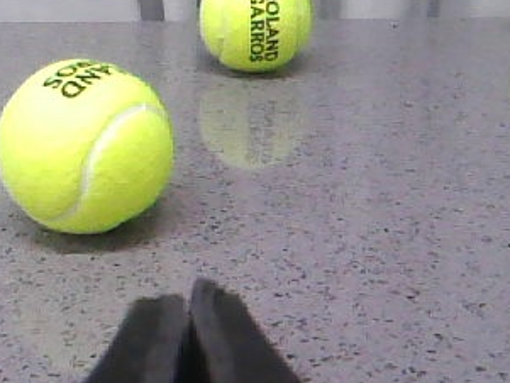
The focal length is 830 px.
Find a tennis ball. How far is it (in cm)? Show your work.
Pixel: (83, 136)
Endpoints: (83, 60), (83, 233)
Apparent span = 233 - 60 = 173 px
Real span ≈ 6.6 cm
Distance = focal length * real span / apparent span = 830 * 6.6 / 173 = 31.7 cm
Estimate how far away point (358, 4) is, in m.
0.65
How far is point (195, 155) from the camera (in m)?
0.41
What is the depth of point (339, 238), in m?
0.33
